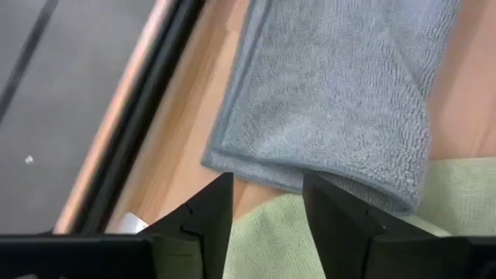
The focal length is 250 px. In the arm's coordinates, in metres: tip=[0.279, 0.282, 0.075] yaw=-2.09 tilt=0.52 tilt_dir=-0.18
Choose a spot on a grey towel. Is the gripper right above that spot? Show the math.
Grey towel: pixel (322, 115)
Spot straight below the gripper: (283, 182)
Error right in the image ~ 0.030 m
Error up in the image ~ 0.049 m
Image right, in the arm's axes = (cos(yaw), sin(yaw)) = (cos(-2.09), sin(-2.09)) = (-0.496, -0.868)
Image up, in the arm's axes = (-sin(yaw), cos(yaw)) = (0.868, -0.496)
Move = error right * image right + error up * image up = 0.030 * (-0.496, -0.868) + 0.049 * (0.868, -0.496) = (0.028, -0.050) m
Target = tip + move = (0.279, 0.282) + (0.028, -0.050) = (0.307, 0.232) m
Distance to move = sqrt(0.028**2 + (-0.050)**2) = 0.057 m
Lined up (within 0.02 m)? 0.057 >= 0.02, so no
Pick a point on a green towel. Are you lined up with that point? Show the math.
Green towel: pixel (271, 252)
Spot straight below the gripper: (283, 182)
Error right in the image ~ -0.010 m
Error up in the image ~ -0.049 m
Image right, in the arm's axes = (cos(yaw), sin(yaw)) = (cos(-2.09), sin(-2.09)) = (-0.496, -0.868)
Image up, in the arm's axes = (-sin(yaw), cos(yaw)) = (0.868, -0.496)
Move = error right * image right + error up * image up = -0.010 * (-0.496, -0.868) + (-0.049) * (0.868, -0.496) = (-0.038, 0.033) m
Target = tip + move = (0.279, 0.282) + (-0.038, 0.033) = (0.241, 0.315) m
Distance to move = sqrt((-0.038)**2 + 0.033**2) = 0.050 m
Lined up (within 0.02 m)? 0.050 >= 0.02, so no
